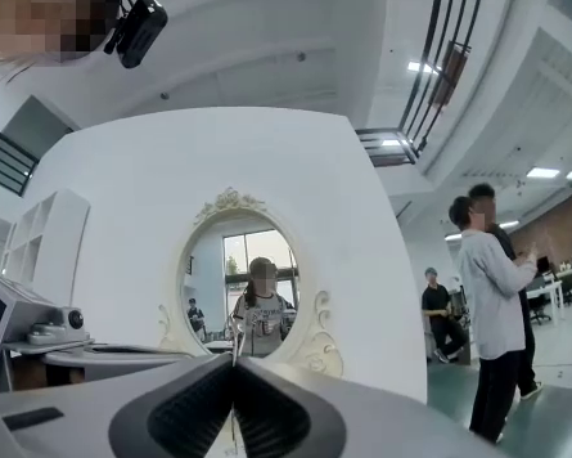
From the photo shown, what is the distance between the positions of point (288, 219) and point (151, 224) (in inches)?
24.41

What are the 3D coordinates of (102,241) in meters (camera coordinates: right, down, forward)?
(-0.942, 0.034, 0.726)

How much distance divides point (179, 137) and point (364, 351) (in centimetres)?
134.5

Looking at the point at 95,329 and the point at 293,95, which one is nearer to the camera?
the point at 95,329

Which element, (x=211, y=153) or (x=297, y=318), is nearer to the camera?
(x=297, y=318)

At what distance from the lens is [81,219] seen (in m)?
0.76

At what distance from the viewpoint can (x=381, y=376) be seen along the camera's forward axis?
1.609ft

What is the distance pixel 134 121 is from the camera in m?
1.18

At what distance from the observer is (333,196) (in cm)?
76.2

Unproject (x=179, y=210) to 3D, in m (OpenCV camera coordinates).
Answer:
(-0.461, -0.093, 0.770)

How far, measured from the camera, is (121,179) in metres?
0.90

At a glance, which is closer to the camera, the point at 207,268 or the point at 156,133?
the point at 207,268

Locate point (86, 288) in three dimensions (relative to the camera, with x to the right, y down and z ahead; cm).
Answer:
(-98.0, 27.4, 61.6)

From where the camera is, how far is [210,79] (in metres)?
2.82

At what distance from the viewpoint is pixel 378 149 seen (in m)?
3.23

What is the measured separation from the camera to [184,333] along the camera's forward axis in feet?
1.72

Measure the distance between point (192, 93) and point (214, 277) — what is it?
3.73 m

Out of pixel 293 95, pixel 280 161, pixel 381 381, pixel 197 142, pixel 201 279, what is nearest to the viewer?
pixel 381 381

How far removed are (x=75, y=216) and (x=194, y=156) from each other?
2.676 feet

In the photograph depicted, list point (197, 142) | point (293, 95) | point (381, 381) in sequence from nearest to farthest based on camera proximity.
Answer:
point (381, 381)
point (197, 142)
point (293, 95)

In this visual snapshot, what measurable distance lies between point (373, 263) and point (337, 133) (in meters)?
0.62

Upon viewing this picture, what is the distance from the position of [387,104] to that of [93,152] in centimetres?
429.2

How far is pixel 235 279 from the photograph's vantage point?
67.2 cm
